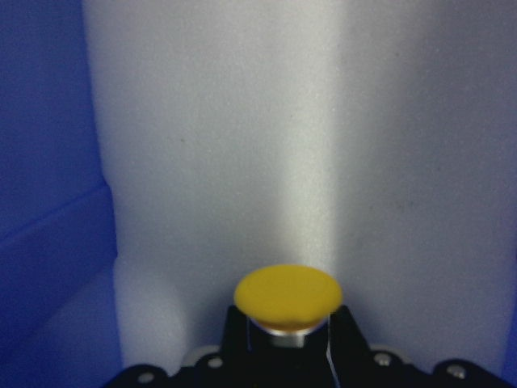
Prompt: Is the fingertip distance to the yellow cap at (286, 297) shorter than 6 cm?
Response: Yes.

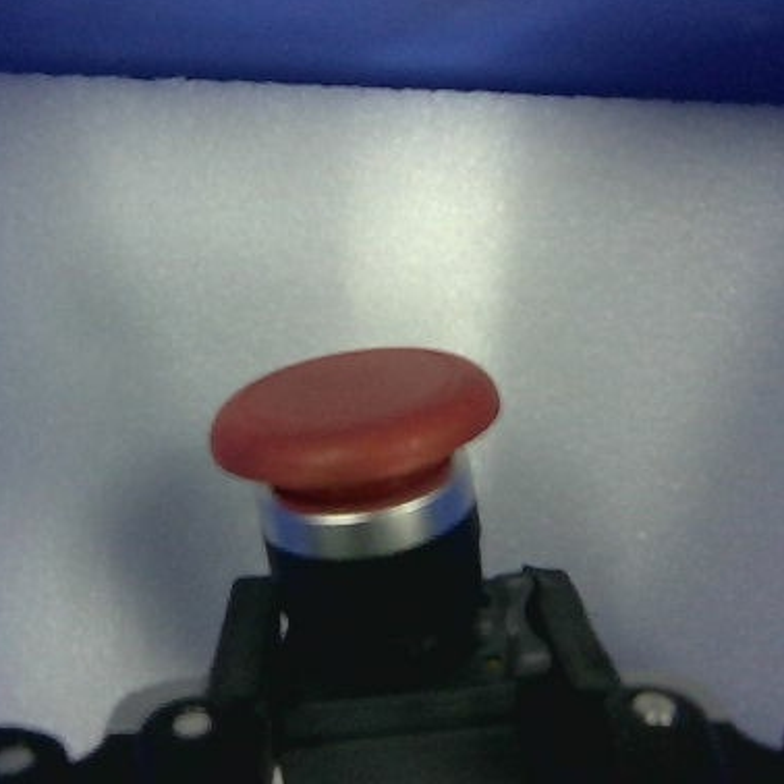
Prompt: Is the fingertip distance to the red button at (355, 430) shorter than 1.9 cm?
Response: No.

